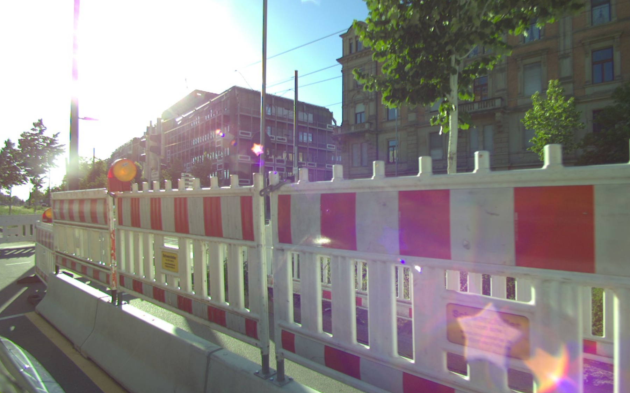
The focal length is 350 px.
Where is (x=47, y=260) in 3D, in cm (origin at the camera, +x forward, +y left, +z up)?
(871, 677, -158)

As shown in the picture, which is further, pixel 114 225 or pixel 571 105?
pixel 114 225

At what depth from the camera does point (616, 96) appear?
18831mm

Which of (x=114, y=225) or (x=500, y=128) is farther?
(x=500, y=128)

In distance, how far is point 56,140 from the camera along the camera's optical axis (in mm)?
20070

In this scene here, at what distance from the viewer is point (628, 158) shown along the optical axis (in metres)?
18.0

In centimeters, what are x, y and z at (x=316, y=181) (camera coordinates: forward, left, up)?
(172, -1, 7)

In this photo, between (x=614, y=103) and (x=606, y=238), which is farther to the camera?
(x=614, y=103)

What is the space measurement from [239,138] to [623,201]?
49.1 meters

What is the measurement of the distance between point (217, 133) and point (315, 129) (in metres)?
19.6

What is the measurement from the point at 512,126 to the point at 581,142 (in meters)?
16.4

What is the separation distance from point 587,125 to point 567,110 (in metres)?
0.85

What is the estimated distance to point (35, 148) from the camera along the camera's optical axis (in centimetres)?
1921

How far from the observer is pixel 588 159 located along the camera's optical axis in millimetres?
19763

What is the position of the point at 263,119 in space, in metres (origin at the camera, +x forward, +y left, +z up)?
(6.08, 0.91, 1.31)

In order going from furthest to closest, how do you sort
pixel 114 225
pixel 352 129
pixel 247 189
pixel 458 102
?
1. pixel 352 129
2. pixel 114 225
3. pixel 458 102
4. pixel 247 189

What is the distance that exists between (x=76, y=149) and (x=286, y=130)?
53.1 m

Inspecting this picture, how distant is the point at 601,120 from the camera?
18.8 meters

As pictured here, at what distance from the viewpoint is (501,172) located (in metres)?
26.5

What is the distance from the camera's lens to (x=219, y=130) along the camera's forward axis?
6257 cm

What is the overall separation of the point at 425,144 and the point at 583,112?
1905 centimetres

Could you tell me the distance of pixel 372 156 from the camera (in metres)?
33.7

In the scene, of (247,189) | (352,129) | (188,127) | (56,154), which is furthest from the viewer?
(188,127)
